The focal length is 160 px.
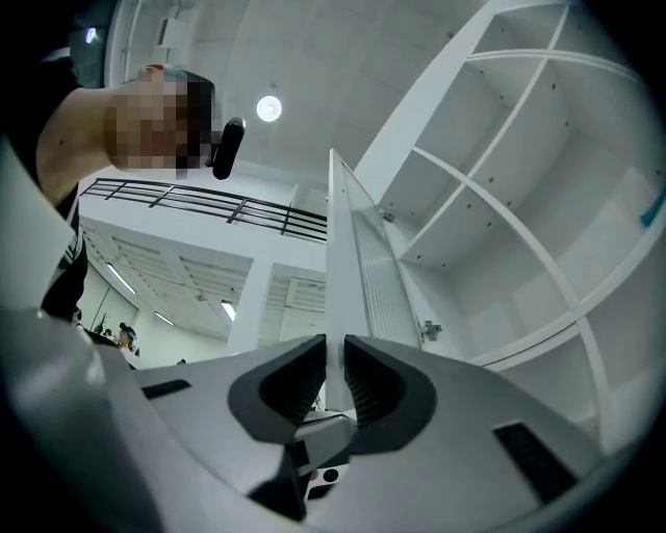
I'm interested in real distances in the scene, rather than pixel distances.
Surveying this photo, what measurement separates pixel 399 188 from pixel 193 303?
4.769 metres

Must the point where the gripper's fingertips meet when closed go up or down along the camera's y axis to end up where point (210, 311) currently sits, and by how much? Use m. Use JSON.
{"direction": "down", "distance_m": 1.263}

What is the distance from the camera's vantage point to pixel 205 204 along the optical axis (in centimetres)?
212.9

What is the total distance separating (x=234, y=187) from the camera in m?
2.964

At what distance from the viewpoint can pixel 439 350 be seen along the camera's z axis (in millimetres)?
289

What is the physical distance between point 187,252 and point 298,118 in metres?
3.145

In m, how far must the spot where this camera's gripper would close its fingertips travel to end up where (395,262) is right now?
0.379

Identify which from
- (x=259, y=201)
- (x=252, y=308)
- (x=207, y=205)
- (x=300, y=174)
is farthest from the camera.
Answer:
(x=300, y=174)

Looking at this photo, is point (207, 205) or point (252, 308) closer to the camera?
point (252, 308)

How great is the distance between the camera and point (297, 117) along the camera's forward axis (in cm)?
246.5

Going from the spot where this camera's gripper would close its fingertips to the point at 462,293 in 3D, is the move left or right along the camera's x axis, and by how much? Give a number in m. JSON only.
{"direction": "right", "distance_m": 0.437}

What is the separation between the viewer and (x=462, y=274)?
0.447 m

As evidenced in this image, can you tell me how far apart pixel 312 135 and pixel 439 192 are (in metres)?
3.367

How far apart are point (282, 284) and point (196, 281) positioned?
2.025 metres

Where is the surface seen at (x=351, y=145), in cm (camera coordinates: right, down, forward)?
(37.7, -251.8, 293.4)

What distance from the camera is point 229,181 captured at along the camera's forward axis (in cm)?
304.3

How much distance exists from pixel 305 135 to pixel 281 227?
2.110m

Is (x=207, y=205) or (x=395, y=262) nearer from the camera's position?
(x=395, y=262)

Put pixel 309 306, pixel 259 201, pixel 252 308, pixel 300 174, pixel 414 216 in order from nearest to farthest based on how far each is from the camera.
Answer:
pixel 414 216 → pixel 252 308 → pixel 259 201 → pixel 309 306 → pixel 300 174

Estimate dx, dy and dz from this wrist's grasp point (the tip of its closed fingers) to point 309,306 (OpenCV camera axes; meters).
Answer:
(-0.470, 0.836, 2.910)

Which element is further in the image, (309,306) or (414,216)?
(309,306)

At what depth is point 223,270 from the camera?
2303 millimetres

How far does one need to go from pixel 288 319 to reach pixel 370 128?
14.937 feet

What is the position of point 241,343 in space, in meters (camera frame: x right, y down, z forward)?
(-0.743, 0.660, 1.085)

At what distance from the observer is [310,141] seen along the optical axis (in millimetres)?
2886

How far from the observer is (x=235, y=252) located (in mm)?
1611

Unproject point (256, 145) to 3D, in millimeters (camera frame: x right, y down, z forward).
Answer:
(-1727, -2606, 2833)
